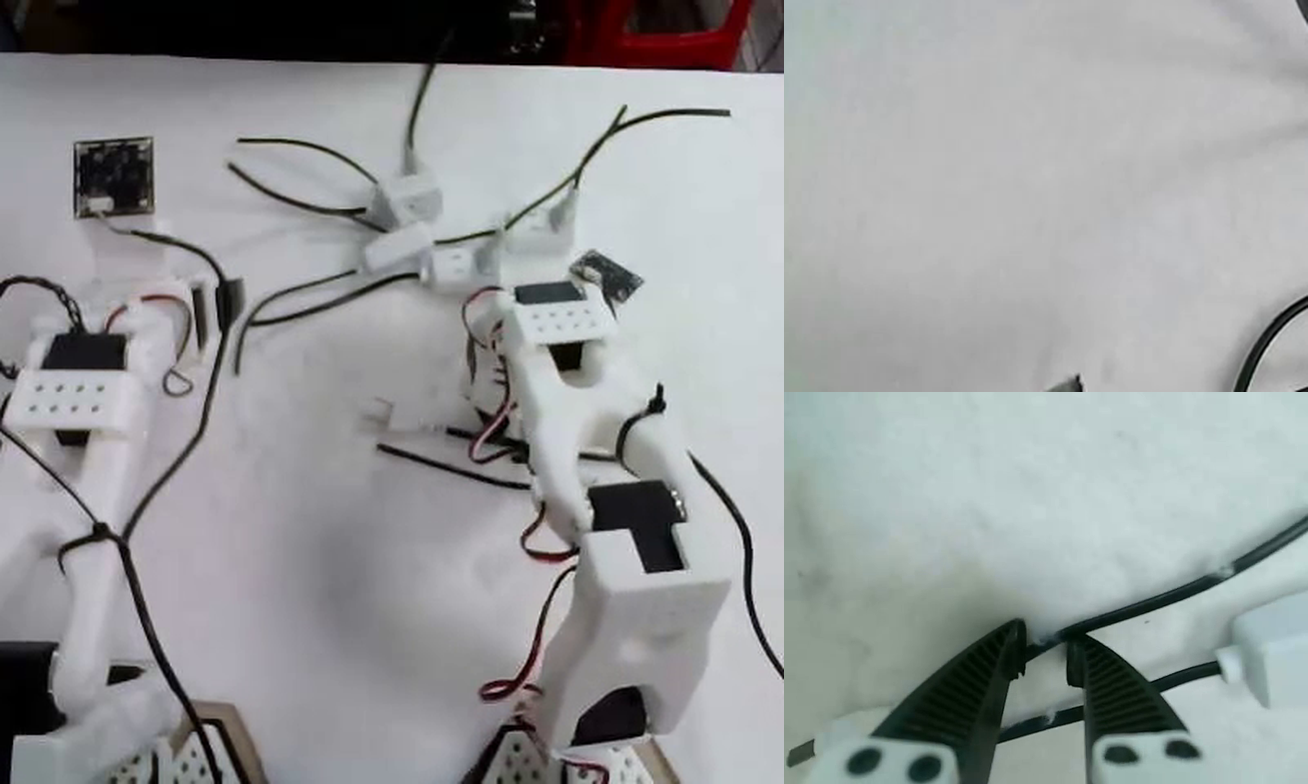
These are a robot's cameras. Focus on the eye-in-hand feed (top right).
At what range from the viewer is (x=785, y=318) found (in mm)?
196

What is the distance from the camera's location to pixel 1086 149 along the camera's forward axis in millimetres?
208

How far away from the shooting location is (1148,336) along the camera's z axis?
0.622ft

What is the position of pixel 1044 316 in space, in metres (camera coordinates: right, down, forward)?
(-0.001, 0.032, 0.193)

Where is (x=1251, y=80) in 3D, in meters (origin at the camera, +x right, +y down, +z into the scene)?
(0.060, -0.034, 0.213)

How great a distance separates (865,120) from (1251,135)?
0.11m

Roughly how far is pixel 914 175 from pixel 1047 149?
3.7cm

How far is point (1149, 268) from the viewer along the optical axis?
19.6cm

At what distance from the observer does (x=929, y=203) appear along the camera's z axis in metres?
0.20

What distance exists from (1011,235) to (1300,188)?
0.266 feet

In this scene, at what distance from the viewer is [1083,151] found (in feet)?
0.68

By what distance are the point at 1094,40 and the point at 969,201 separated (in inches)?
2.36

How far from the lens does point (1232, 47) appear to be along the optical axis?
21.7 centimetres

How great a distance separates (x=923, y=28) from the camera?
0.726 ft

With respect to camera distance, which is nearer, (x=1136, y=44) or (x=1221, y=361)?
(x=1221, y=361)

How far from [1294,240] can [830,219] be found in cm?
12.6

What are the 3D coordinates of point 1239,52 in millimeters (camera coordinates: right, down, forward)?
(56, -42, 216)

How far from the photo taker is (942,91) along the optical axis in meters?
0.21

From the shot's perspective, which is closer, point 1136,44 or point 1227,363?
point 1227,363

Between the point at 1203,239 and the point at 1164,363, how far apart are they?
0.04 metres
